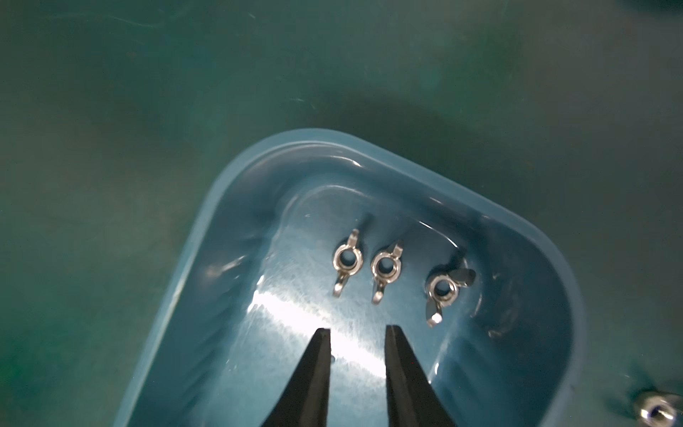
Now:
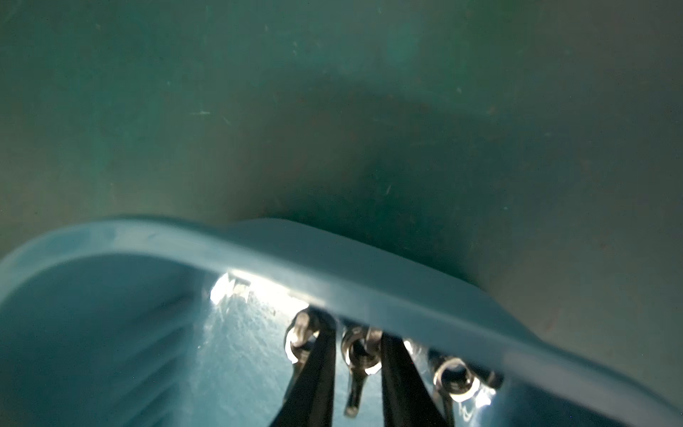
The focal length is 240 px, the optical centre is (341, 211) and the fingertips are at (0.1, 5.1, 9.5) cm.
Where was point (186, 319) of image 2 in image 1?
[267, 233]
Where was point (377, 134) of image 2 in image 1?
[408, 129]
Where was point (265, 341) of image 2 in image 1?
[315, 258]
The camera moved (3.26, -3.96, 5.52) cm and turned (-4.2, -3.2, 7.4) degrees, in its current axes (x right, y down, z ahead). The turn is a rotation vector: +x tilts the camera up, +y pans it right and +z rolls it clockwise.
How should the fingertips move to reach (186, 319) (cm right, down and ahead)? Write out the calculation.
Match in image 1: (267, 233)
Lens distortion: small
With the camera's turn undone = (267, 233) rotated by (4.2, 3.2, -7.4) degrees = (284, 223)
Disparity in x = 284 − 186 = 98 px
Pixels from centre = 284 − 341 = -57 px
Depth = (focal length × move right − pixels from centre × move ahead) ÷ disparity = (240 × 3.26 − (-57) × 5.52) ÷ 98 = (782.4 − (-314.64)) ÷ 98 = 1097.04 ÷ 98 = 11.2 cm
Right of the camera ≈ -7.2 cm
Down from the camera ≈ 4.7 cm
From the fingertips = (right, down, depth) − fingertips = (-7.2, 4.7, 11.2) − (0.1, 5.1, 9.5) = (-7.3, -0.4, 1.7) cm
Would the fingertips close on that exact spot? no
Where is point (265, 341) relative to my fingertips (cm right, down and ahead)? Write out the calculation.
Match in image 1: (315, 258)
Lens distortion: small
With the camera's turn undone = (315, 258) rotated by (4.2, 3.2, -7.4) degrees = (334, 242)
Disparity in y = 242 − 341 = -99 px
Pixels from centre = 242 − 211 = 31 px
Depth = (focal length × move down − pixels from centre × move ahead) ÷ disparity = (240 × (-3.96) − 31 × 5.52) ÷ (-99) = (-950.4 − 171.12) ÷ (-99) = -1121.52 ÷ (-99) = 11.3 cm
Right of the camera ≈ -3.6 cm
Down from the camera ≈ 5.7 cm
From the fingertips = (right, down, depth) − fingertips = (-3.6, 5.7, 11.3) − (0.1, 5.1, 9.5) = (-3.7, 0.6, 1.8) cm
Would the fingertips close on that exact spot? maybe
